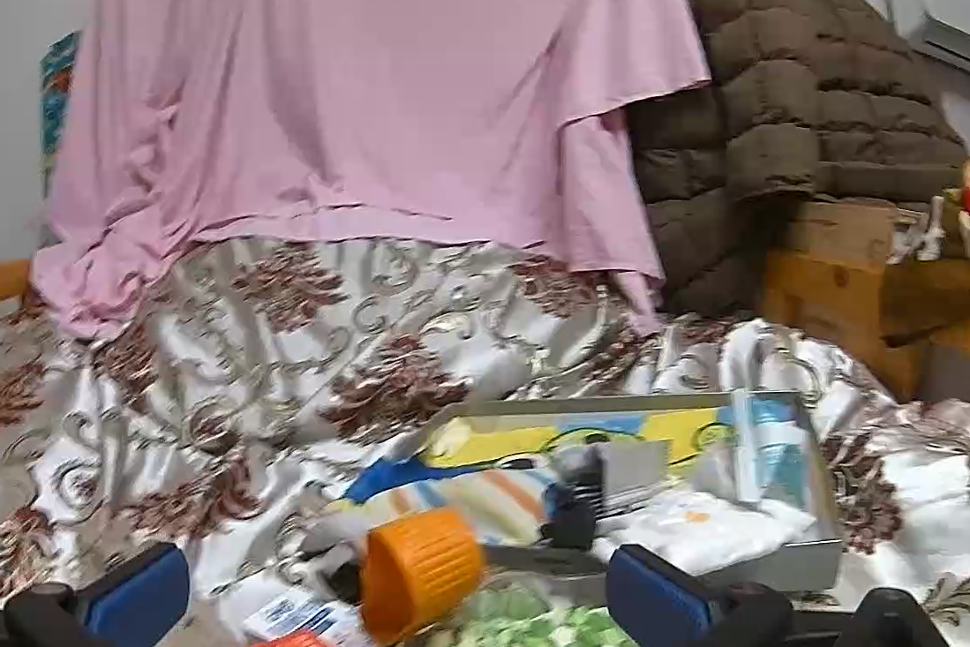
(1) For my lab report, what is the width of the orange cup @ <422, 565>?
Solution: approximately 2.0 inches
